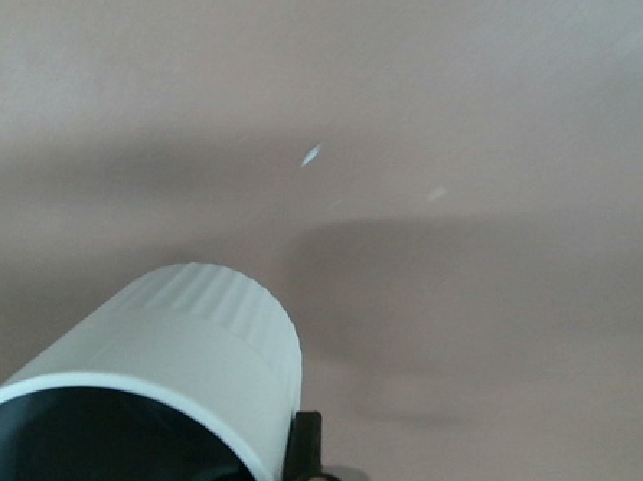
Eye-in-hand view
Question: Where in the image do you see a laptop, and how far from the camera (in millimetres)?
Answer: I don't see the laptop anywhere in the frame.

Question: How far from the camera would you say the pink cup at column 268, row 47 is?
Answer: I don't see the pink cup anywhere in the frame.

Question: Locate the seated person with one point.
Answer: I'd need a view that shows the seated person, and this one doesn't.

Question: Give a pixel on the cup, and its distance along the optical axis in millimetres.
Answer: column 136, row 424, 201 millimeters

